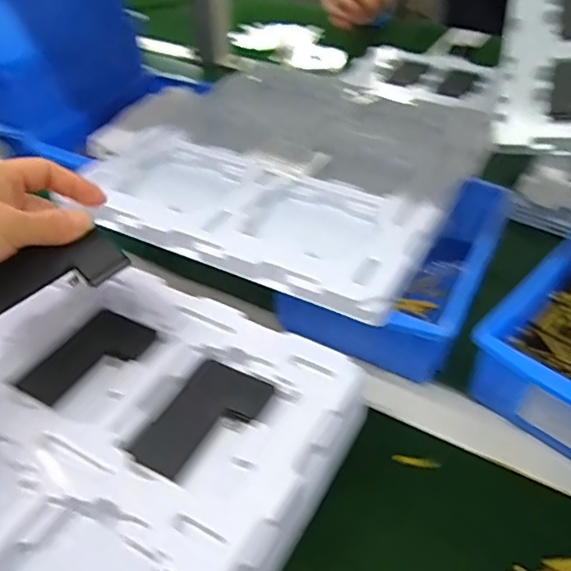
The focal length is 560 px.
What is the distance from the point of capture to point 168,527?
278 millimetres

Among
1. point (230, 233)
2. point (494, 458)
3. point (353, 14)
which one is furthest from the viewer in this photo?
point (353, 14)

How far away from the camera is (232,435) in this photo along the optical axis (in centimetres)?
32.4

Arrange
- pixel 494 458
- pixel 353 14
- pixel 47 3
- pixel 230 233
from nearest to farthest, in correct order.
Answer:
pixel 494 458 < pixel 230 233 < pixel 47 3 < pixel 353 14

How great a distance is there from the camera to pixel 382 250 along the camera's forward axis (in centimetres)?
39.1

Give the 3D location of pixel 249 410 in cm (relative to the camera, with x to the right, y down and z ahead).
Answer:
(-2.2, 7.6, 34.0)

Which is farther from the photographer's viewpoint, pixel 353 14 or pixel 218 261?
pixel 353 14

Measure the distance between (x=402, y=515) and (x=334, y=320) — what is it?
0.15 m

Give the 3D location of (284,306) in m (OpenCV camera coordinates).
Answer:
(-0.001, 0.016, 0.430)

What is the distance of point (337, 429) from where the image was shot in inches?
12.78

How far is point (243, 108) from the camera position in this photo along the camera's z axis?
1.858ft

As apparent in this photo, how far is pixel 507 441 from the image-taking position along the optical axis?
372mm

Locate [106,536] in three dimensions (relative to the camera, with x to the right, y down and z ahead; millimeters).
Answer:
(-89, 124, 276)

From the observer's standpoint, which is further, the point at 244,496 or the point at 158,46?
the point at 158,46

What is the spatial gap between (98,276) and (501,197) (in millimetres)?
334

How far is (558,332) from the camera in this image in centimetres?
41.6

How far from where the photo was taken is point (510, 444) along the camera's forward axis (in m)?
0.37

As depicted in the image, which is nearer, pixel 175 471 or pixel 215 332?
pixel 175 471

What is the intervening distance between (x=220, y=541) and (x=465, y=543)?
0.15 meters

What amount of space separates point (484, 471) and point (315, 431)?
121mm

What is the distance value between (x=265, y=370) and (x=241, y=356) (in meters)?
0.02

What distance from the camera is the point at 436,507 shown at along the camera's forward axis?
0.34m

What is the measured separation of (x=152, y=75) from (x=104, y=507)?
51.0cm
